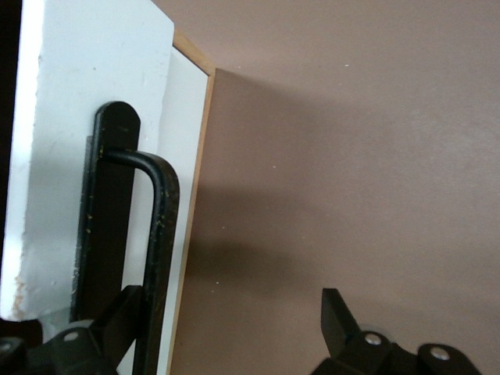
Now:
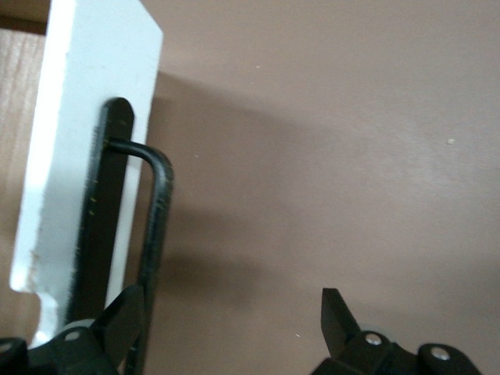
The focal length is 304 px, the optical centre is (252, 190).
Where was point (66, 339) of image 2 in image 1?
on the gripper
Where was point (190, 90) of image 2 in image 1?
[268, 93]
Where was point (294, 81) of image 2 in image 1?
[391, 81]
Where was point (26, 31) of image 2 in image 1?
hidden
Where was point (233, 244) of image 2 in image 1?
[313, 265]
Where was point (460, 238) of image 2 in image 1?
out of view
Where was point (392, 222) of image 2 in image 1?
out of view
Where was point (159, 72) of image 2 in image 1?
[235, 74]
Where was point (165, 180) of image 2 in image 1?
moved
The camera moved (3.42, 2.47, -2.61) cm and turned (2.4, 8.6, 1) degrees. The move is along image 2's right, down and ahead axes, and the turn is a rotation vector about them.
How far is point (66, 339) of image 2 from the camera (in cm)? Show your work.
Match in image 1: it moves with the camera, so can't triangulate
Depth by eye ~ 10.2 cm
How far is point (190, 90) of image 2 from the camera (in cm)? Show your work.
Match in image 1: (268, 93)
Lens distortion: small
With the camera's turn undone = (268, 93) rotated by (-2.4, -8.6, -1) degrees = (221, 107)
Disparity in x = 221 - 190 = 31 px
Pixels from centre = 221 - 252 = -31 px
Depth = (focal length * move right - pixels from centre * move ahead) / disparity = (304 * 3.42 - (-31) * (-2.61)) / 31 = (1039.68 - 80.91) / 31 = 958.77 / 31 = 30.9 cm
